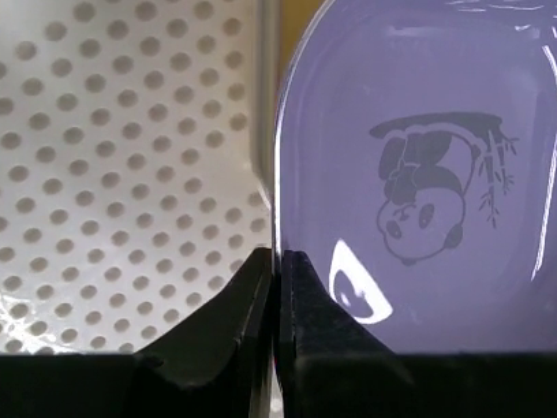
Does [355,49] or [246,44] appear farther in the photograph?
[246,44]

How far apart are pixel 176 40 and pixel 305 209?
0.081 m

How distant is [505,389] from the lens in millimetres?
31

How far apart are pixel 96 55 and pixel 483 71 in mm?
133

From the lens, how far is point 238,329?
89mm

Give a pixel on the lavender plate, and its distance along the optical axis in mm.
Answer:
(488,168), 180 mm

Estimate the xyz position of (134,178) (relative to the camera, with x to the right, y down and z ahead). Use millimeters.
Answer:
(-56, -12, 209)

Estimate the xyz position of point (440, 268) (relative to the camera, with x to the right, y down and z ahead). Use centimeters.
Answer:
(5.7, 2.1, 18.5)

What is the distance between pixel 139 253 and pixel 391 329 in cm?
10.5

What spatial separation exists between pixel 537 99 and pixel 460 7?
0.043 meters

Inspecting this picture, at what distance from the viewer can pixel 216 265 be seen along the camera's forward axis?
23.4 centimetres

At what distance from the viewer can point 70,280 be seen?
0.215 meters

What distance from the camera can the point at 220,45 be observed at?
0.202 metres

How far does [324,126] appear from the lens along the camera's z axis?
16.6 centimetres

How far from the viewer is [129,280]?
22.3 centimetres

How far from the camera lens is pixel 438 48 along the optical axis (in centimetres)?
16.7

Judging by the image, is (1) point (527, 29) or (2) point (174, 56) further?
(2) point (174, 56)
